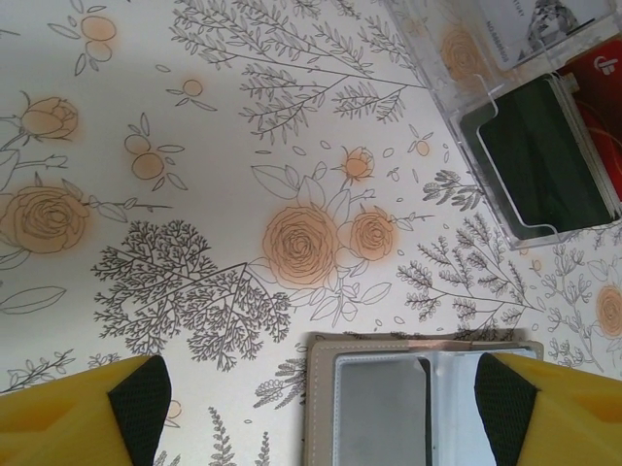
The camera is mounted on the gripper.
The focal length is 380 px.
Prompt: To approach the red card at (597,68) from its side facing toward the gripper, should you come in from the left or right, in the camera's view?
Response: left

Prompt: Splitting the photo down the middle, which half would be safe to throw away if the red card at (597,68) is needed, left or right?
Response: left

